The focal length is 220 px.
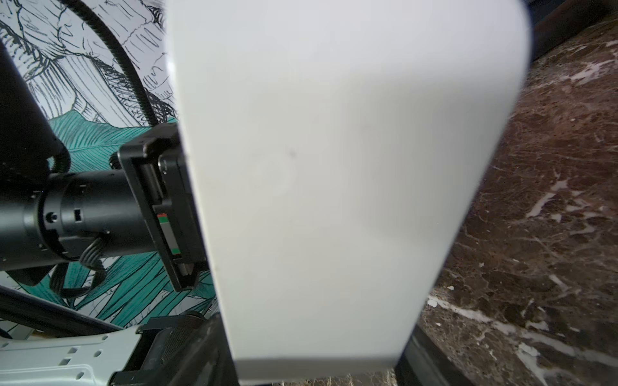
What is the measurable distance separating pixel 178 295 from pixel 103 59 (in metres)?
0.496

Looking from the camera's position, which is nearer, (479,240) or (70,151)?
(479,240)

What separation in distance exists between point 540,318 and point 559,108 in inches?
7.84

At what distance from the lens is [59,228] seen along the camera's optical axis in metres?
0.118

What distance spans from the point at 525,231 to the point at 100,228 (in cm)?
30.6

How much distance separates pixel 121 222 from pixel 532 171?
1.082ft

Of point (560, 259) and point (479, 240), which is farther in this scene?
point (479, 240)

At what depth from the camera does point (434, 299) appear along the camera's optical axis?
0.201 metres

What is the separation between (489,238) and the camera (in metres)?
0.197

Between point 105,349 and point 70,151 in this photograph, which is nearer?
point 105,349

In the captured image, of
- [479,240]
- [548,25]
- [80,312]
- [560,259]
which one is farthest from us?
[80,312]

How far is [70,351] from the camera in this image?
227 mm

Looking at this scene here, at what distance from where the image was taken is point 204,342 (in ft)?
0.218

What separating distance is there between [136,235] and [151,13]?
1.639ft

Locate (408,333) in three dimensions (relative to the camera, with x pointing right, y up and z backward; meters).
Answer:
(0.032, -0.039, -0.067)

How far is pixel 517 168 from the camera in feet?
0.700

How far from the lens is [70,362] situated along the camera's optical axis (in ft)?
0.713

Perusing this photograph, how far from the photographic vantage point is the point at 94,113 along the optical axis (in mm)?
418

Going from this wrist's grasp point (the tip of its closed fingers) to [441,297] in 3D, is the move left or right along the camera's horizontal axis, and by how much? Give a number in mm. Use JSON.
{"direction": "right", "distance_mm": 123}

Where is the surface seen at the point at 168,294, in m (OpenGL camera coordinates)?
(-0.341, -0.221, -0.535)

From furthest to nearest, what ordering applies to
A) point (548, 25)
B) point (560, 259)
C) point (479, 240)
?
point (548, 25), point (479, 240), point (560, 259)

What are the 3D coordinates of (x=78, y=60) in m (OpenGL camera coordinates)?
(-0.415, 0.235, -0.395)

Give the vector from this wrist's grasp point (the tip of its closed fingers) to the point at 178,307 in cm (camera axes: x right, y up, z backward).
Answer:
(-32.6, -20.8, -45.7)

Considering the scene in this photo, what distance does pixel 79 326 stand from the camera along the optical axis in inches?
17.03

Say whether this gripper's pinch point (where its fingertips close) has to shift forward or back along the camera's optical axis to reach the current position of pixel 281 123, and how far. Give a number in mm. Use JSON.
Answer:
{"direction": "back", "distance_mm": 56}

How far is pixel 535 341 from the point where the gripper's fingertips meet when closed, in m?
0.164

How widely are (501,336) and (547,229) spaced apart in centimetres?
8.7
